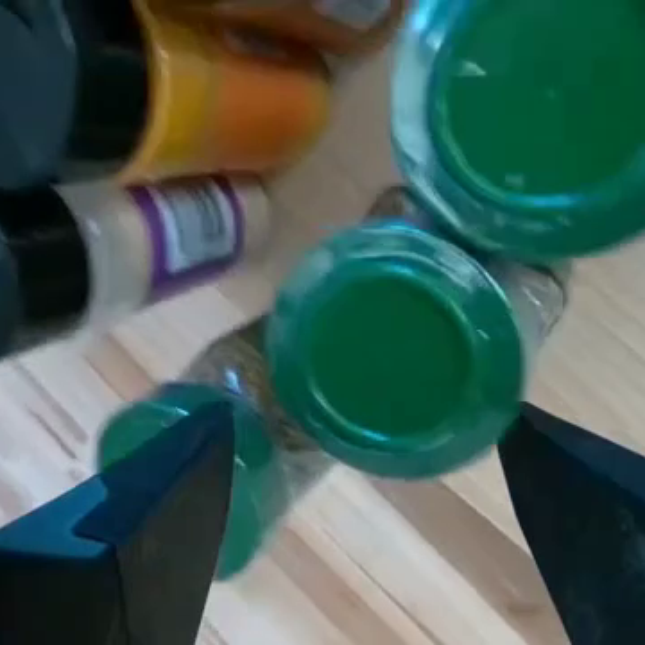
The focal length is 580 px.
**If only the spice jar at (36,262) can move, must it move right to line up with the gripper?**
Yep.

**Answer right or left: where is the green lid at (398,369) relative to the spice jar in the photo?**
right

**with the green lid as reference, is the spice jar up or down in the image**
up

